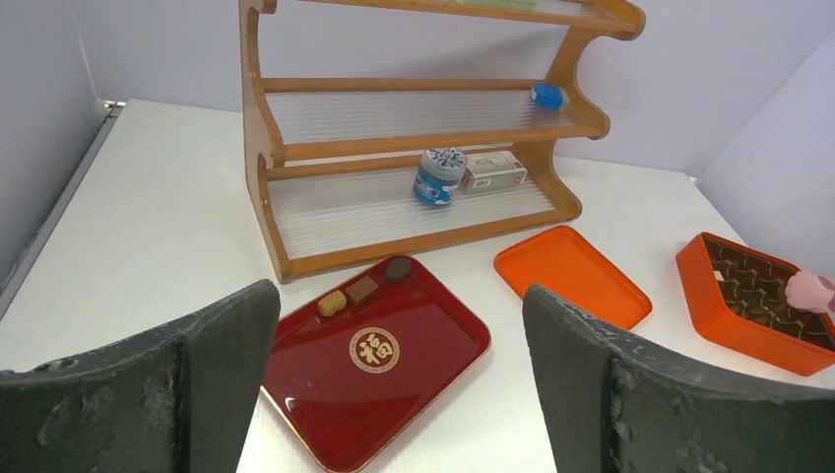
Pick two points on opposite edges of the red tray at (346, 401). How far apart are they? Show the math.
Physical size ≈ 16.9 cm
Edge pixels: (313, 300), (419, 413)
Size in the image = √((419 - 313)² + (413 - 300)²) = 155 px
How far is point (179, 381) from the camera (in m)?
0.087
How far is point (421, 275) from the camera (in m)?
0.548
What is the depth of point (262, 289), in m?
0.134
